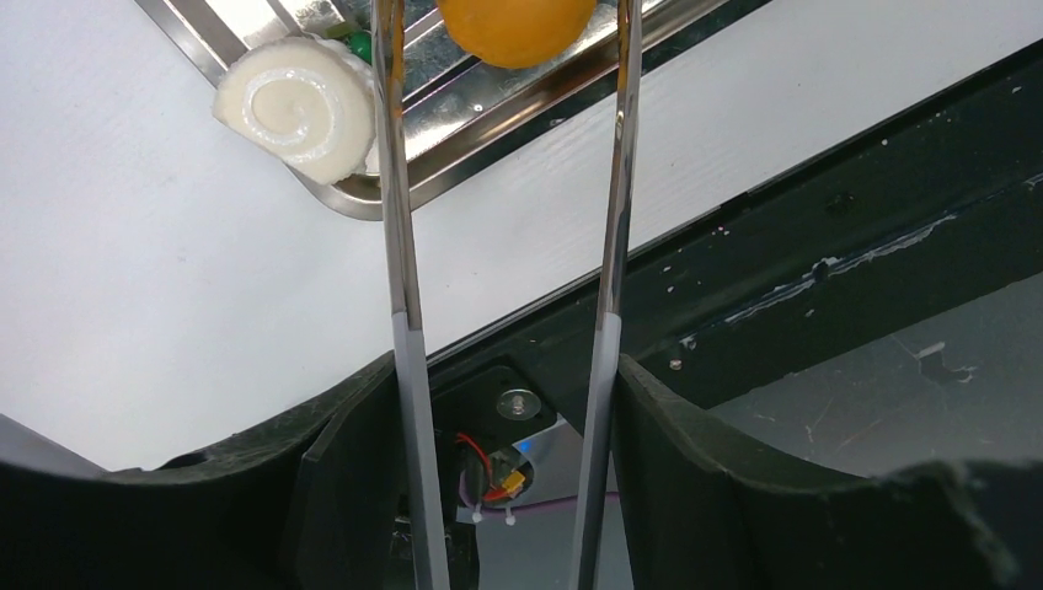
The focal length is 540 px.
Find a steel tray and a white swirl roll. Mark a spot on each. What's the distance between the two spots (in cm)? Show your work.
Steel tray: pixel (492, 129), depth ≈ 25.1 cm
White swirl roll: pixel (298, 107), depth ≈ 21.1 cm
Gap in the image plane ≈ 7.5 cm
Depth gap = 25.1 − 21.1 = 4.0 cm
Straight-line distance = √(gap in the image plane² + depth gap²) = √(7.5² + 4.0²) = 8.5 cm
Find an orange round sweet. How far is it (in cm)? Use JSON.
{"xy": [517, 25], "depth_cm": 19.8}
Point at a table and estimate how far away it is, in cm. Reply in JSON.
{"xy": [801, 246], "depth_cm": 29.9}
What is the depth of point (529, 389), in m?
0.360
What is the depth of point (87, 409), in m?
0.375
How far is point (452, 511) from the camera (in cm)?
32.1
